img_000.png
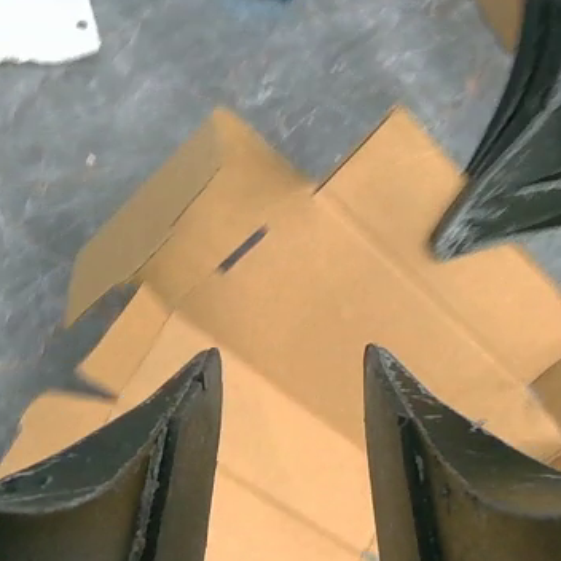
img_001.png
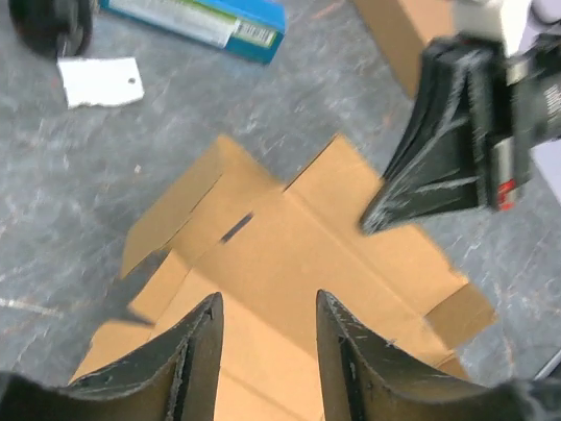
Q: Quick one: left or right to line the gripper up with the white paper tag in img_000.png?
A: left
